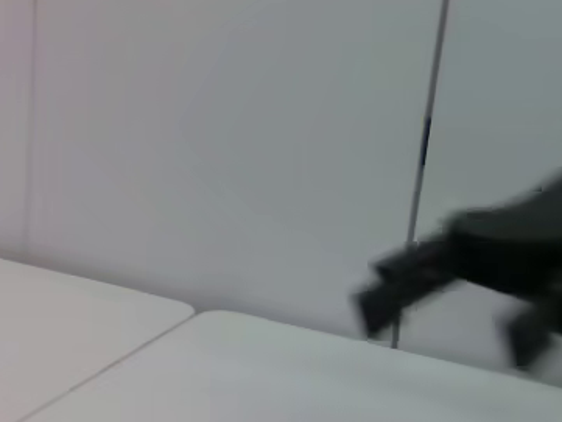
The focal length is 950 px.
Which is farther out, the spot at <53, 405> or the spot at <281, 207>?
spot at <281, 207>
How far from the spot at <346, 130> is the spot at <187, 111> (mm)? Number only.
152
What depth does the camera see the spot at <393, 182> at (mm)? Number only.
832
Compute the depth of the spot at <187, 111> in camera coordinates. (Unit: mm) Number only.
883
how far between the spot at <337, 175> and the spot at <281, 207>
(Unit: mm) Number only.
63
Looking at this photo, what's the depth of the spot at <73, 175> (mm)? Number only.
934
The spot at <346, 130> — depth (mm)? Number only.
837
